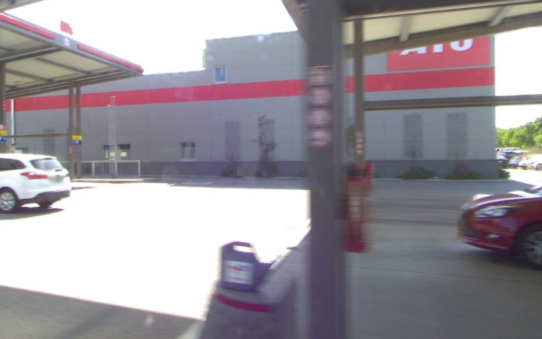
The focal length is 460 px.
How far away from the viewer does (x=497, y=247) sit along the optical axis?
6913 millimetres

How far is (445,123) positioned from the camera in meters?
28.1

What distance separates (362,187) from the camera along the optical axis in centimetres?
267

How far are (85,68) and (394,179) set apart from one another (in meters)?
19.0

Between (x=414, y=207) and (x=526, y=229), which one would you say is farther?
(x=414, y=207)

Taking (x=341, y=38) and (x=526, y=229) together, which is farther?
(x=526, y=229)

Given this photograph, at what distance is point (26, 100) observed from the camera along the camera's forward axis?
34.4 meters

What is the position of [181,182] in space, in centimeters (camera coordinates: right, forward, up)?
(-510, 2539, -69)

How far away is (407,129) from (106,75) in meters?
18.1

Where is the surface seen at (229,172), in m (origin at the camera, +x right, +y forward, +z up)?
(-2.80, 30.02, -0.19)

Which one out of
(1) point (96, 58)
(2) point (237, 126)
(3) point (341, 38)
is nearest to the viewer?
(3) point (341, 38)

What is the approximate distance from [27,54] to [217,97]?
44.3ft

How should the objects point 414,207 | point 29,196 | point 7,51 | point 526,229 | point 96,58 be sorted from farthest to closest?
point 96,58
point 7,51
point 414,207
point 29,196
point 526,229

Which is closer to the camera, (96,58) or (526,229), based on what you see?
(526,229)

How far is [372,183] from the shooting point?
269 cm

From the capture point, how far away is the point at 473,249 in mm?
8131

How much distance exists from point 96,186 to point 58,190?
379 inches

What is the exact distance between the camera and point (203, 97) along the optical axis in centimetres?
3122

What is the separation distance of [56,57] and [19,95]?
26.7 ft

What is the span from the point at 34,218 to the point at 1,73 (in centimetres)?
1357

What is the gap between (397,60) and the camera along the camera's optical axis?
28504mm

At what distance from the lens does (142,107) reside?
1269 inches

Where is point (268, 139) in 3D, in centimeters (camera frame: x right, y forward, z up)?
(-22, 3030, 194)
